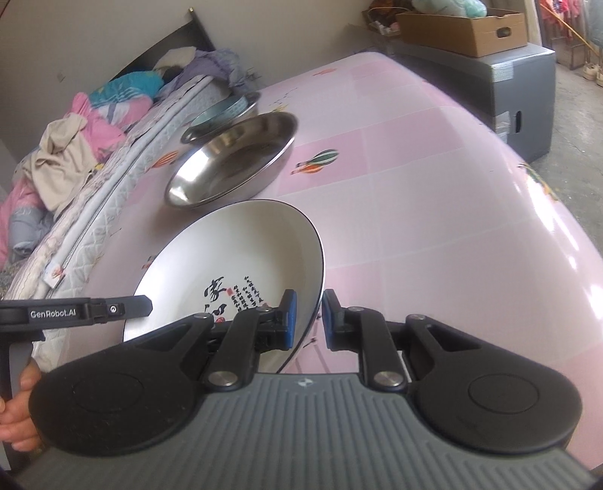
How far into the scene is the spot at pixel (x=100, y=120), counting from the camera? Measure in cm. 95.8
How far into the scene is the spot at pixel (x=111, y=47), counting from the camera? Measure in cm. 149.5
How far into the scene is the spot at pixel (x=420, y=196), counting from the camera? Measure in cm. 22.1
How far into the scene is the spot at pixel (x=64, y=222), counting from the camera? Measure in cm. 54.4
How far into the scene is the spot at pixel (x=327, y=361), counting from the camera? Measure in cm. 15.9
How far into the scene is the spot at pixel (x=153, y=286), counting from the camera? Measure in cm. 20.7
